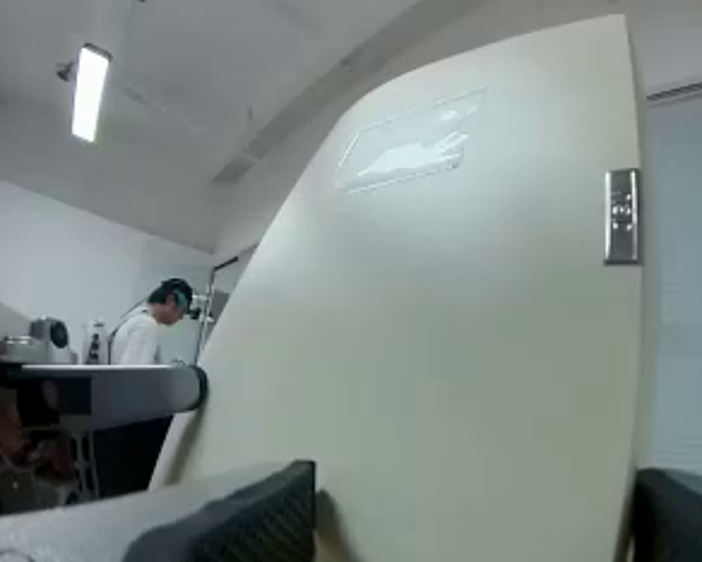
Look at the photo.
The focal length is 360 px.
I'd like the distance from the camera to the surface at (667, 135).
The camera's distance to the surface at (667, 135) comes out to 0.90 m.

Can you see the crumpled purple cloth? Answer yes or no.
no

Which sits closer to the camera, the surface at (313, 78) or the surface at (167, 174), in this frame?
Out of the surface at (313, 78) and the surface at (167, 174), closest to the camera is the surface at (313, 78).

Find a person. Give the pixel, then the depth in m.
(167, 320), 1.95 m

